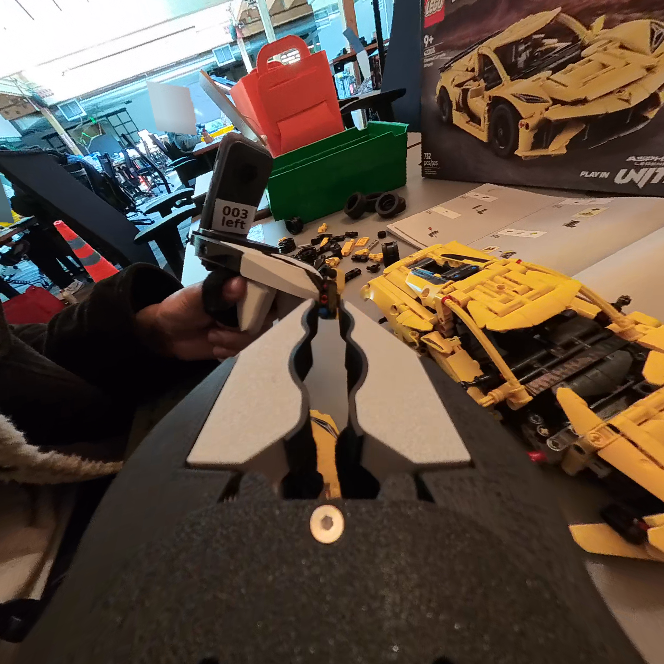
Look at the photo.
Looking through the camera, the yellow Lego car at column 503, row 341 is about 19.9 cm away.
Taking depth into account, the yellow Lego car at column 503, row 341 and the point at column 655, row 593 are 13.4 cm apart.
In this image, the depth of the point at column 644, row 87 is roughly 28.7 cm.
